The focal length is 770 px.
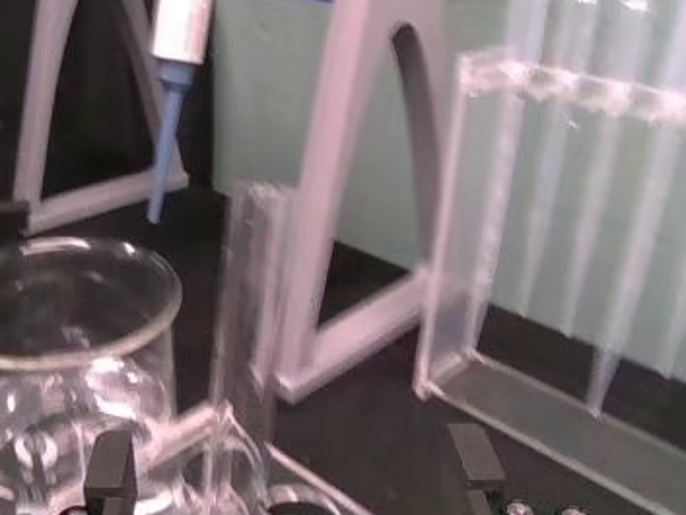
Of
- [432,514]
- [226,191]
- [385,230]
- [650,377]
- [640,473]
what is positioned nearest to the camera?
[432,514]

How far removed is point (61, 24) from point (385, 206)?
0.504 m

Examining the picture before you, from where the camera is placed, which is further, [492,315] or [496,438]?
[492,315]

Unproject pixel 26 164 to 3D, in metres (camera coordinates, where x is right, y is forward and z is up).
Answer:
(-0.250, 0.575, 0.073)

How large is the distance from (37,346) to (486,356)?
0.868 ft

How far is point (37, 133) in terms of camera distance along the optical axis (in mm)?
567

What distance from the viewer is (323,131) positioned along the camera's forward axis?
38.4cm

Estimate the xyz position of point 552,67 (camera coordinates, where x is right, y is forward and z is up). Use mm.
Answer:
(94, 358, 87)

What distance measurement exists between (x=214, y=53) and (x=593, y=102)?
30.11 inches

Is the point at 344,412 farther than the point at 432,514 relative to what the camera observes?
Yes

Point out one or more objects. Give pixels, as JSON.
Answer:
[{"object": "tube", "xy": [243, 304]}]

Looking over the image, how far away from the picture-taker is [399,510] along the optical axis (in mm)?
368

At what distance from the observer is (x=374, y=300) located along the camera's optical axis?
1.669 ft

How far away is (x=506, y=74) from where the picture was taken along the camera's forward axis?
36.3cm

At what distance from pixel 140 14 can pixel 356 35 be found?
0.293 meters

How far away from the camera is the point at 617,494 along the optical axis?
15.27 inches

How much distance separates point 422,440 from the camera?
41.0 cm

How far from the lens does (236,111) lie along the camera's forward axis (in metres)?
1.047
